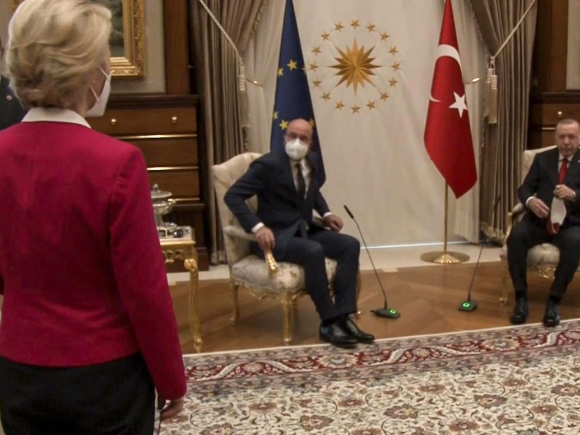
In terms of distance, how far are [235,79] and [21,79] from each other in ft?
13.5

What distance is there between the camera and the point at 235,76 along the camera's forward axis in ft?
16.9

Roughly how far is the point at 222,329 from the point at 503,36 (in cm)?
338

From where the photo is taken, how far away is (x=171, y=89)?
5.01 m

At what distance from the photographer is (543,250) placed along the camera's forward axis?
396 centimetres

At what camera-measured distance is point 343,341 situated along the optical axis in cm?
347

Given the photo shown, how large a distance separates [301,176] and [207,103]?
5.15 feet

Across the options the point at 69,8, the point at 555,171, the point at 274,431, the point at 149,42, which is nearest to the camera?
the point at 69,8

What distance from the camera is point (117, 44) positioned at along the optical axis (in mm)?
4898

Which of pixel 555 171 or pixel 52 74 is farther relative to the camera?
pixel 555 171

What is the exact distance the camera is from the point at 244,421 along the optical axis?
270 cm

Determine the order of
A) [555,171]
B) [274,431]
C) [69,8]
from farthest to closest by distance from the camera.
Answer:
1. [555,171]
2. [274,431]
3. [69,8]

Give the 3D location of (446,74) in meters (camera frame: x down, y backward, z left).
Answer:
(-1.06, -5.18, -1.16)

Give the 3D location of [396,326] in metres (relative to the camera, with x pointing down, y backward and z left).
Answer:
(0.60, -3.82, -0.58)

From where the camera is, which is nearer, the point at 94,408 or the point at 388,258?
the point at 94,408

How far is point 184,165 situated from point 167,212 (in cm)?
133

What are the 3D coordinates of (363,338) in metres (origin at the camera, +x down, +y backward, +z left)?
(0.61, -3.51, -0.37)

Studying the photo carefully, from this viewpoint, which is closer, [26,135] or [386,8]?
[26,135]

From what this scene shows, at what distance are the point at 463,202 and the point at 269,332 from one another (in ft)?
8.80

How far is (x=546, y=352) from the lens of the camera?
337cm

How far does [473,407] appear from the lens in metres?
2.78

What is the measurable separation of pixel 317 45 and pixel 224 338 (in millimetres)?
2744

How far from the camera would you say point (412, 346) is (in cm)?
346
